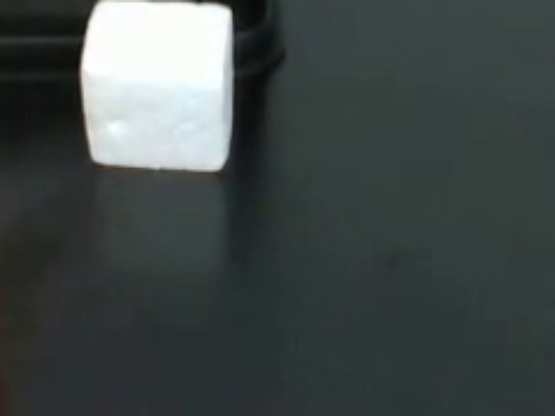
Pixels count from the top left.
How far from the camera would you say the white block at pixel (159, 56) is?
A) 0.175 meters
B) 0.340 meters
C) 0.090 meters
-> B)
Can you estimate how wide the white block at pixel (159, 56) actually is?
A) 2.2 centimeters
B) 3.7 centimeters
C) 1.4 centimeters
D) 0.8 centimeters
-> B)
